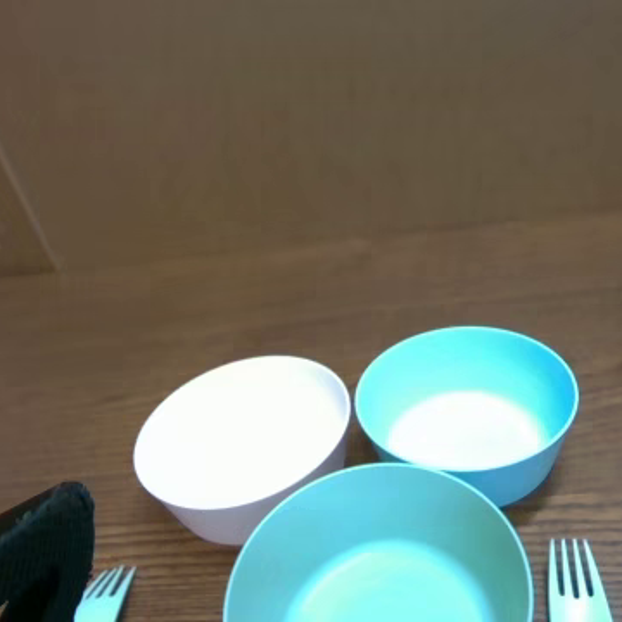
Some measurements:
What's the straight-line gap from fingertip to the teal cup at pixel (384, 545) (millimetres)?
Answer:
Close to 195 millimetres.
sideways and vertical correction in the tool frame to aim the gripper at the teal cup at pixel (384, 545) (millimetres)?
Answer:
It's 6 millimetres right and 150 millimetres down in the gripper's frame.
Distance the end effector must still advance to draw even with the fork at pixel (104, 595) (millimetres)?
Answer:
That'd be 111 millimetres.
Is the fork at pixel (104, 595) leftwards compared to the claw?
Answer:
yes
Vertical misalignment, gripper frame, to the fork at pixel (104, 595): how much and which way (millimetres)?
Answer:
Looks like 170 millimetres down.
